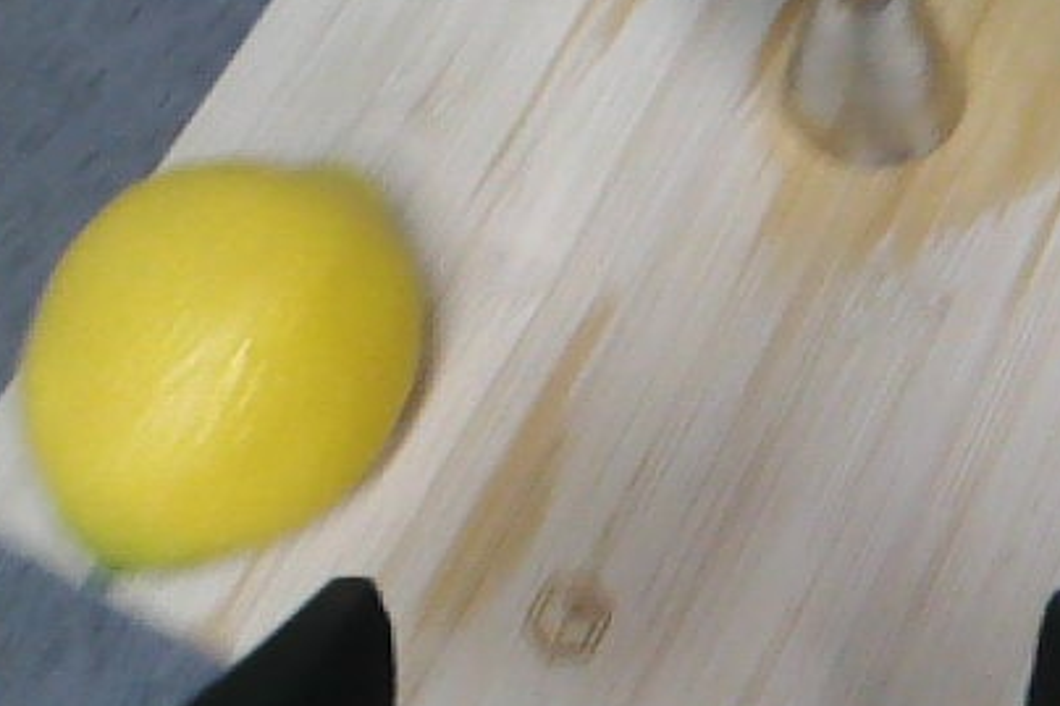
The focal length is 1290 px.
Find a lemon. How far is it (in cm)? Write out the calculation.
Pixel: (226, 339)
Endpoints: (180, 168), (268, 538)
Size in pixels = √((268 - 180)² + (538 - 168)²) = 380 px
Actual size ≈ 6.7 cm
Depth = focal length × actual size / size in pixels = 1290 × 6.7 / 380 = 22.7 cm
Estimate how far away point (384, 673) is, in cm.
10.8
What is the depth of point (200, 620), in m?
0.255
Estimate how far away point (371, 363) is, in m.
0.228
